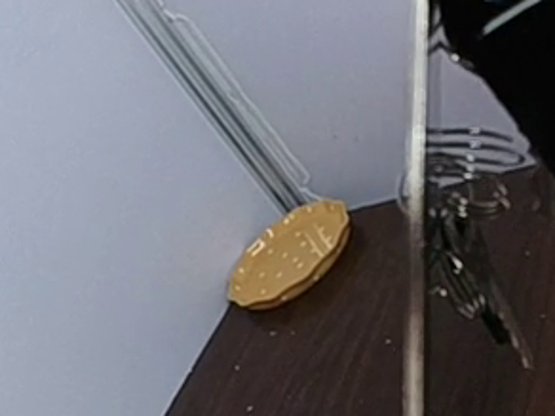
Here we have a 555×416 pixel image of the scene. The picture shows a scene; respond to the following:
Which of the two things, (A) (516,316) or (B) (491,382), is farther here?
(A) (516,316)

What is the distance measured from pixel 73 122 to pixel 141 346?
291 millimetres

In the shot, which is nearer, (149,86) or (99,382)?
(99,382)

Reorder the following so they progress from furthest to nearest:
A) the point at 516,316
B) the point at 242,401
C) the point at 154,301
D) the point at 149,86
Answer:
the point at 149,86 → the point at 154,301 → the point at 242,401 → the point at 516,316

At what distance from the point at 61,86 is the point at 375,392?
535mm

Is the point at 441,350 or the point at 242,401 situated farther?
the point at 242,401

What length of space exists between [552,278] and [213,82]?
0.565 metres

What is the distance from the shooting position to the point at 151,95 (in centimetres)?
87.6

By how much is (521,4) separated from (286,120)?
0.833m

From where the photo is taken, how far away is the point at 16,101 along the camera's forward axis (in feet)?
2.409

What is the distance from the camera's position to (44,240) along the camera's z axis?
2.374 ft

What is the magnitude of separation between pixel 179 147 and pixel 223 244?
0.490 ft

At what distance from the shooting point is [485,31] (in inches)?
3.37

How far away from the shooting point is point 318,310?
72.8cm

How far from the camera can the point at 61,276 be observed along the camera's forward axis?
730 mm

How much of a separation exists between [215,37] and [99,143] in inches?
8.46

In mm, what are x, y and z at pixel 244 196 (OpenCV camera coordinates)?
(-49, -17, 952)

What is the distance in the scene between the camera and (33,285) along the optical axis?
70.2 cm

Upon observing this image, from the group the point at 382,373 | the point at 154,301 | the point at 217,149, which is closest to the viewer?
the point at 382,373

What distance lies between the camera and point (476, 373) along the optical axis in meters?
0.497

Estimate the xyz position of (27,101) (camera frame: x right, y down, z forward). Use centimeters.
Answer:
(-30.8, -13.4, 74.6)

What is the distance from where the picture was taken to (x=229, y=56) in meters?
0.882

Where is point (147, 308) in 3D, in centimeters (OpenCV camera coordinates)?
(-16.7, 12.3, 79.9)
